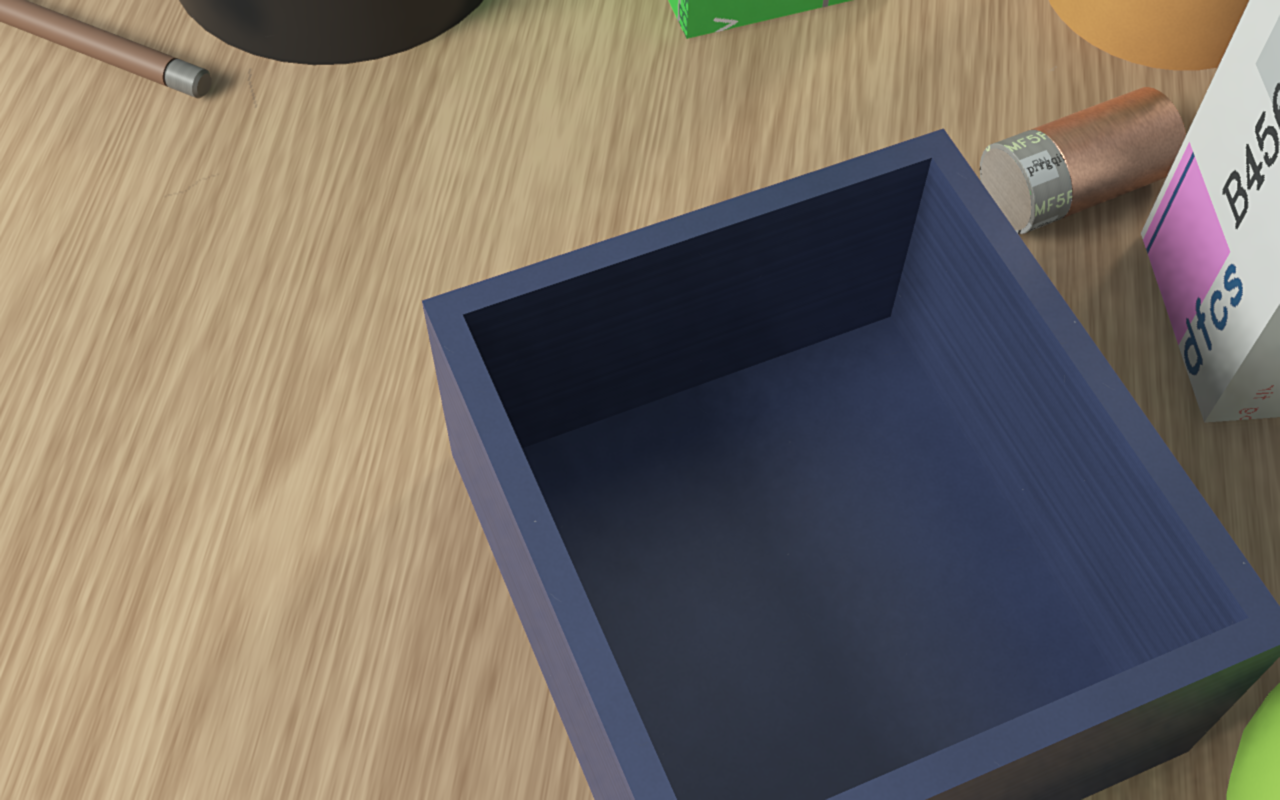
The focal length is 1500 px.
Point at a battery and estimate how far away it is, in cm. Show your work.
Location: (1083, 158)
Edge pixels: (1068, 116), (1102, 202)
Size in pixels = √((1102 - 1068)² + (202 - 116)²) = 92 px
True size ≈ 2.5 cm
Distance from the camera = focal length · true size / size in pixels = 1500 · 2.5 / 92 = 40.8 cm
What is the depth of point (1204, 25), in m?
0.44
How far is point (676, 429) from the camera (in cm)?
38.1
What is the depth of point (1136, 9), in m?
0.44
